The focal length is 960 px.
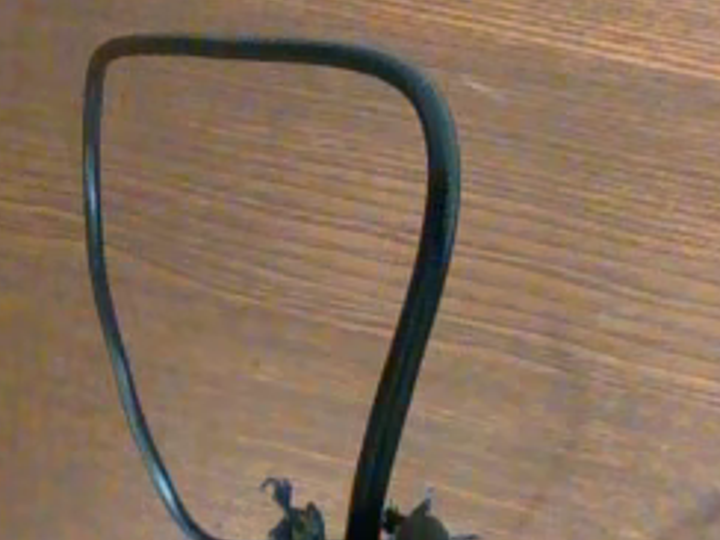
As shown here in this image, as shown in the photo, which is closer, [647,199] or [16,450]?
[647,199]

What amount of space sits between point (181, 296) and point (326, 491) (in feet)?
0.278

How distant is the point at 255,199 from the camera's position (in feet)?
1.116

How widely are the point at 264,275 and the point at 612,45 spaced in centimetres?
14.2

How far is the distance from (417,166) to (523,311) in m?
0.061

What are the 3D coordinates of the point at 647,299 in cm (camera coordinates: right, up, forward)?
(9.3, -0.9, 30.8)

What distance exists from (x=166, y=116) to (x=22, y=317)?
0.091 metres

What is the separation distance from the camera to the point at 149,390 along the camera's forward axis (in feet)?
1.122

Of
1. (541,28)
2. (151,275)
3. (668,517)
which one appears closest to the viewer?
(668,517)

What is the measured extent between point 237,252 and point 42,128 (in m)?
0.092

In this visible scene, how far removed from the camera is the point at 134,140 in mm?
352

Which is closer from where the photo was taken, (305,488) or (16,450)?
(305,488)

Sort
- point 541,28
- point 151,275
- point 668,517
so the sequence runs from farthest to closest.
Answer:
1. point 151,275
2. point 541,28
3. point 668,517

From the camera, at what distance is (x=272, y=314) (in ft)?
1.098

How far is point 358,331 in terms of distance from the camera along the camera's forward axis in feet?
1.075

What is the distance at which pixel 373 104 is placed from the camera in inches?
13.14

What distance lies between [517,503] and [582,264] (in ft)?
0.263

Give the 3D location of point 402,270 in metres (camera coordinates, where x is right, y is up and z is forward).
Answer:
(0.015, 0.000, 0.327)

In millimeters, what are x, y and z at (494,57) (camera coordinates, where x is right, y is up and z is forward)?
(46, 73, 326)

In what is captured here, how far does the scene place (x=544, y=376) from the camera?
1.026 feet

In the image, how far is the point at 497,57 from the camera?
0.326m

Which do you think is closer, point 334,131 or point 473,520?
point 473,520

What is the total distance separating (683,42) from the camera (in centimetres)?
31.2
